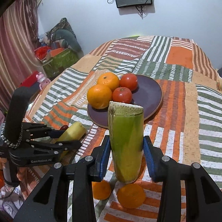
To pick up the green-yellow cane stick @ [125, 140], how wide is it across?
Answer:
3.3 centimetres
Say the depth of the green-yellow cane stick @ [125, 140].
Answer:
9.5 centimetres
